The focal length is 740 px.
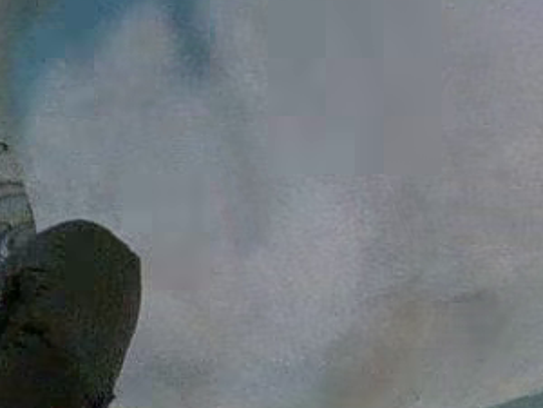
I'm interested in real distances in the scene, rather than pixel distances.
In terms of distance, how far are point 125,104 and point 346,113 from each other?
0.068m

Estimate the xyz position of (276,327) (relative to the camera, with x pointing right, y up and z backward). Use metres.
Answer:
(0.001, -0.036, -0.215)

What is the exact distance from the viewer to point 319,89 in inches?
8.85

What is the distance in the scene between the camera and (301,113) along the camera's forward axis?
0.223 m

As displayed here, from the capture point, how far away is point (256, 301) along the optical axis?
21.5 centimetres

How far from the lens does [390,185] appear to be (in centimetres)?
22.0

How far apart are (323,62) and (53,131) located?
87 millimetres

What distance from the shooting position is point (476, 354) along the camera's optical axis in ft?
0.788

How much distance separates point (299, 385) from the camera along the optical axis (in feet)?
0.720

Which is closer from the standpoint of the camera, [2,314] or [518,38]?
[2,314]

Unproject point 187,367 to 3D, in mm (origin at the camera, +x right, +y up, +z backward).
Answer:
(-24, -47, -217)

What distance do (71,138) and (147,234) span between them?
0.136 ft

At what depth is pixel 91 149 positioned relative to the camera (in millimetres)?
232

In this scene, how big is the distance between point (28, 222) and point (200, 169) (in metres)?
0.092

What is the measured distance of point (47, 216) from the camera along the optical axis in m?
0.235

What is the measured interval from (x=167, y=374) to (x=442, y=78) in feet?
0.399

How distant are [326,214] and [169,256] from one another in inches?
1.87

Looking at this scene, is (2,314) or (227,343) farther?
(227,343)

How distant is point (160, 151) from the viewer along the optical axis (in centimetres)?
22.6

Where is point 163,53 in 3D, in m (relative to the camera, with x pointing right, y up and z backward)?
(-0.033, 0.047, -0.233)

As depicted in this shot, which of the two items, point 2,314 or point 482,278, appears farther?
point 482,278
